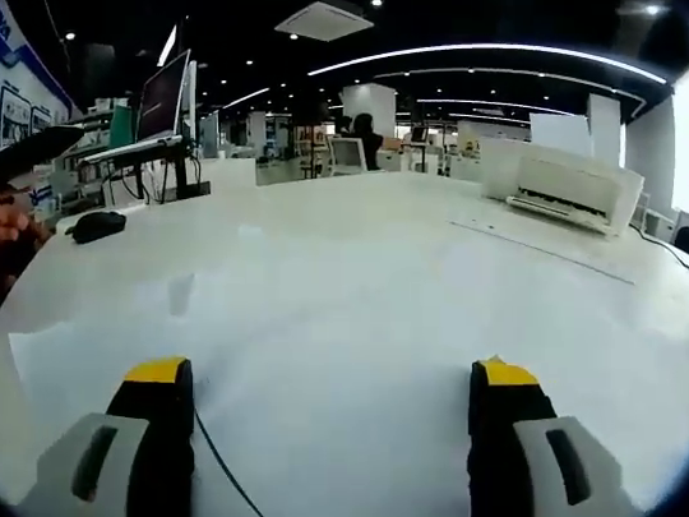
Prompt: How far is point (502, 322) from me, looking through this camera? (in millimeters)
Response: That's 152 mm.

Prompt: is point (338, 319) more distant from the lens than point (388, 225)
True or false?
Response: false

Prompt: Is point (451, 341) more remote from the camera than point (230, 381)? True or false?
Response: true

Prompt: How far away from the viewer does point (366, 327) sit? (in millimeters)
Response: It's about 152 mm away.

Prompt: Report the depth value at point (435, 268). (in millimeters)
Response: 224 mm, roughly.

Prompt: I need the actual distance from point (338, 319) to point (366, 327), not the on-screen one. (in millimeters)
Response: roughly 18 mm

